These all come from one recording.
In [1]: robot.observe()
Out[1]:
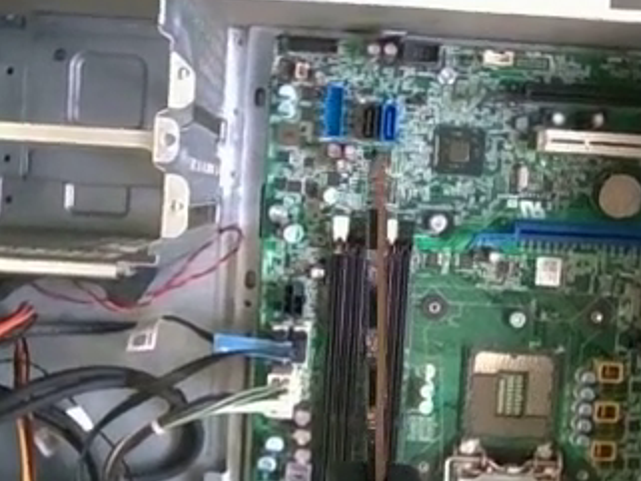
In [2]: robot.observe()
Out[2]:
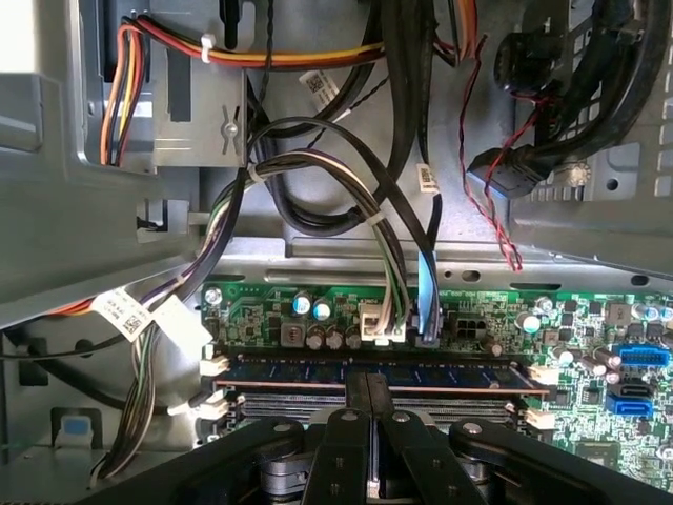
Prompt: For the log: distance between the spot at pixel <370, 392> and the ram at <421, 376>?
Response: 2.4in or so.

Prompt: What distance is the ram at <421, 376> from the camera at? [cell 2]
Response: The depth is 7.5in.

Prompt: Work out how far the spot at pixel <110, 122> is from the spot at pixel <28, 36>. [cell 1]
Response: Looks like 2.1in.

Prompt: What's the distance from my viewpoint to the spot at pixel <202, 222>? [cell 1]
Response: Its depth is about 11.8in.

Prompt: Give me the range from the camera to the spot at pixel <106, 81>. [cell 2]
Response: I'd estimate 7.5in.

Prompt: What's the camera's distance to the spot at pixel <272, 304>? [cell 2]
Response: Looks like 7.8in.

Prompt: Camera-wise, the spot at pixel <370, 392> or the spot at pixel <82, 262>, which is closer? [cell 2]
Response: The spot at pixel <82, 262> is closest.

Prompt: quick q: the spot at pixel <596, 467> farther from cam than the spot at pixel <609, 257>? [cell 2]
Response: no

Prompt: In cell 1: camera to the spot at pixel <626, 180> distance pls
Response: The camera is 13.8in from the spot at pixel <626, 180>.

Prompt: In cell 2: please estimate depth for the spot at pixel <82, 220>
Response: Approximately 4.3in.

